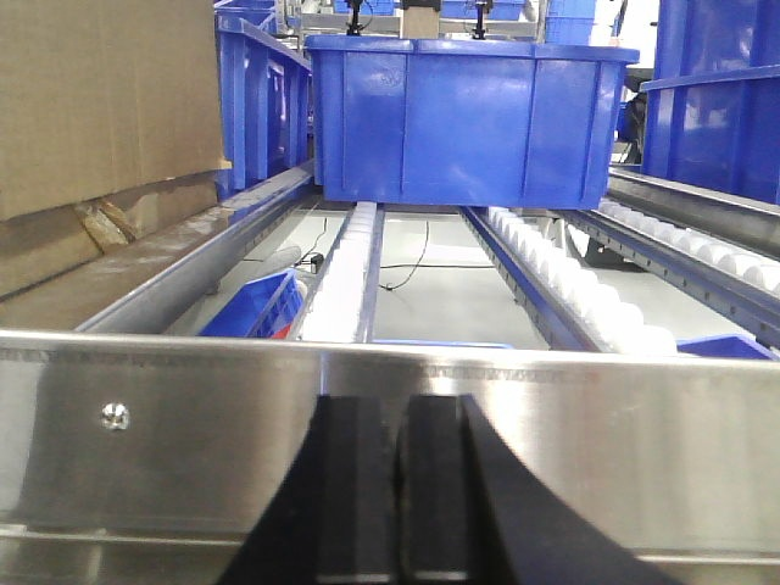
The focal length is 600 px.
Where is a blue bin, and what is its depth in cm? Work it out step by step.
Pixel: (464, 110)
Endpoints: (314, 117), (613, 128)
Size in the image = √((613 − 314)² + (128 − 117)²) = 299 px
Real size ≈ 34.1 cm
Distance = focal length × real size / size in the image = 600 × 34.1 / 299 = 68.4 cm
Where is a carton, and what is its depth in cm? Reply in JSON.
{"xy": [98, 110], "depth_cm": 33.6}
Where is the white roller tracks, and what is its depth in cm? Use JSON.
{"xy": [574, 287], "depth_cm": 38.9}
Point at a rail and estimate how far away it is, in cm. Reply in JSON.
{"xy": [183, 427], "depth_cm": 20.5}
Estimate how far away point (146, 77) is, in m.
0.389
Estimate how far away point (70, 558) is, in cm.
21.4
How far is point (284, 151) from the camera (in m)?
0.878
